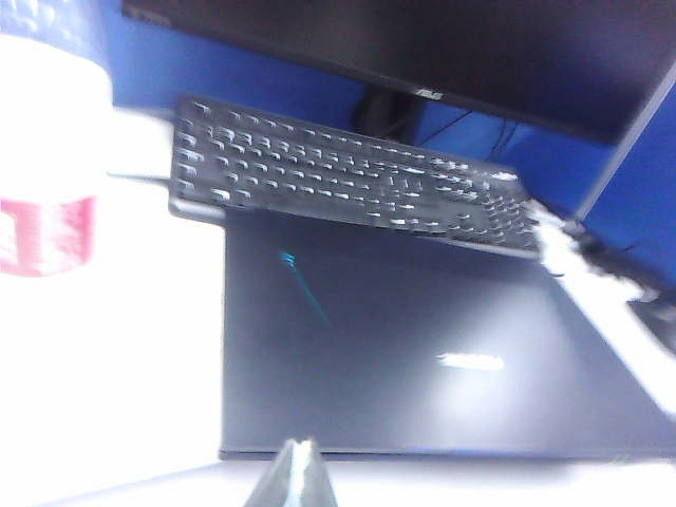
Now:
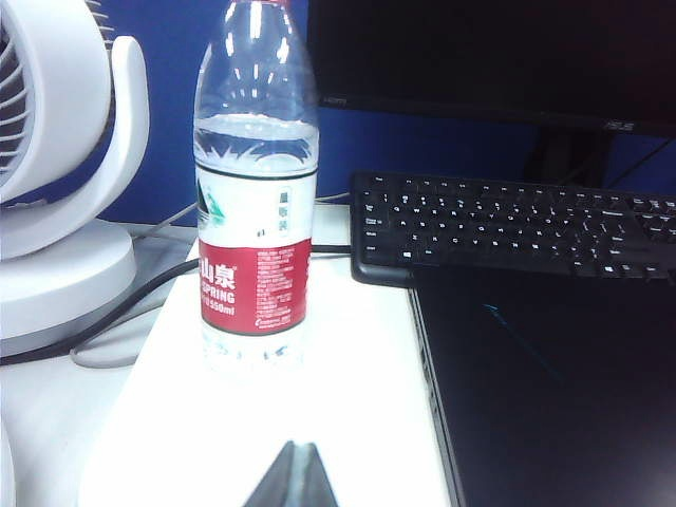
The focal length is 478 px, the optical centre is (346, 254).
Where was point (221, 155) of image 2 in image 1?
out of view
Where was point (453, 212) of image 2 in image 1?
[277, 155]
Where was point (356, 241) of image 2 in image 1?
[174, 173]
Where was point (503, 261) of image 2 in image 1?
[315, 208]
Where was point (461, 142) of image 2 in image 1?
[297, 78]
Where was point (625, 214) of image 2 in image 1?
[426, 173]
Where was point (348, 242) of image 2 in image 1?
[168, 172]
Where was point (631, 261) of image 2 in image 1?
[421, 215]
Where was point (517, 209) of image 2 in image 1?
[336, 158]
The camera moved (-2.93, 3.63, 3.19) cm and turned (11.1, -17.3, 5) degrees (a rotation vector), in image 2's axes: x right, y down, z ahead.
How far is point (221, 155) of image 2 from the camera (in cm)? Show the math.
Match in image 1: out of view, so can't triangulate
Estimated depth ≈ 22.0 cm
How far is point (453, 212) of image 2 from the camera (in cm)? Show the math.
Match in image 1: (277, 155)
Lens distortion: small
Corrected for the turn = (277, 155) rotated by (-11.1, 17.3, -5) degrees = (418, 249)
Shift in y = 249 − 212 = 37 px
Pixels from centre = 249 − 254 = -5 px
Depth = (focal length × move down − pixels from centre × move ahead) ÷ shift = (478 × 3.63 − (-5) × 3.19) ÷ 37 = (1735.14 − (-15.95)) ÷ 37 = 1751.09 ÷ 37 = 47.3 cm
